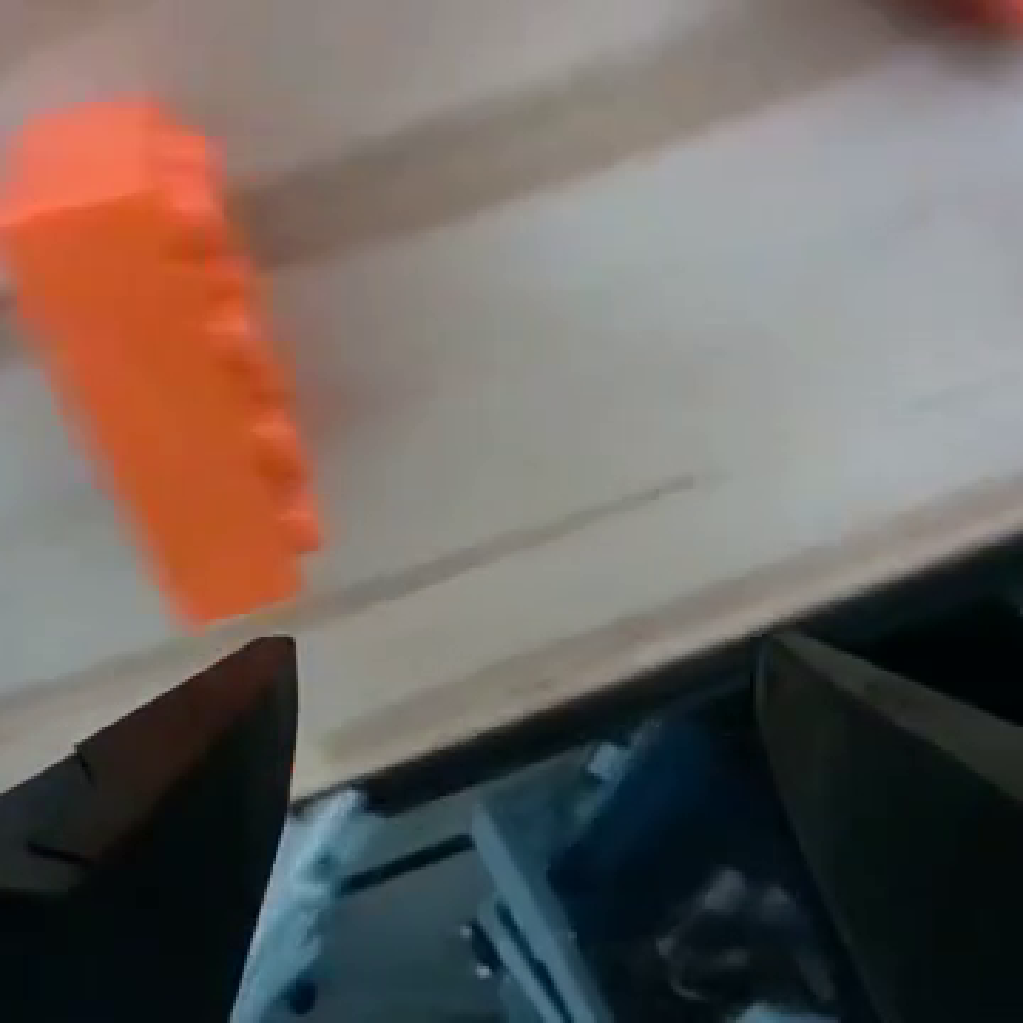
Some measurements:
**Question:** i need the depth for the orange block seen at (x=112, y=242)
(in m) Roughly is fine.
**Answer:** The camera is 0.09m from the orange block seen at (x=112, y=242).

**Question:** Could you tell me how long the orange block seen at (x=112, y=242) is in the real world in m? Roughly is fine.
**Answer:** Estimated 0.07m.

**Question:** Is the orange block seen at (x=112, y=242)'s width under 0.041m?
**Answer:** yes

